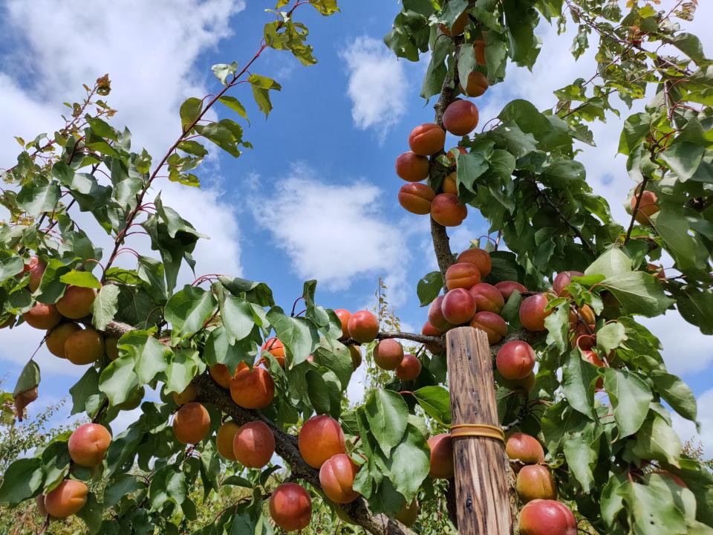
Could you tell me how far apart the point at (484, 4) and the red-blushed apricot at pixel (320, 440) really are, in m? around 0.542 m
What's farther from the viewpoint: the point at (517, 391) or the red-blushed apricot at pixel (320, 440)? the point at (517, 391)
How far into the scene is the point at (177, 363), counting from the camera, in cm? around 63.4 cm
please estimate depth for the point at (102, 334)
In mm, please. around 750 mm
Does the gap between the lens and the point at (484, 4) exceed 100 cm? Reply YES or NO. NO
